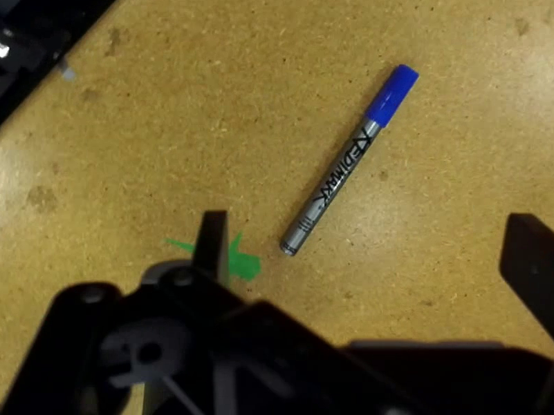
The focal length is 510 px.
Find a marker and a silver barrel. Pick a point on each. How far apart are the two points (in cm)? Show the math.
Marker: at (382, 108), depth: about 38.0 cm
Silver barrel: at (358, 144), depth: about 38.3 cm
Gap across the image: about 3.2 cm
Depth gap = 38.3 - 38.0 = 0.3 cm
Distance = sqrt(gap across the image^2 + depth gap^2) = sqrt(3.2^2 + 0.3^2) = 3.2 cm
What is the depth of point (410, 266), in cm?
44.2
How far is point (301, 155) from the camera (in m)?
0.392
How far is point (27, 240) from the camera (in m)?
0.368
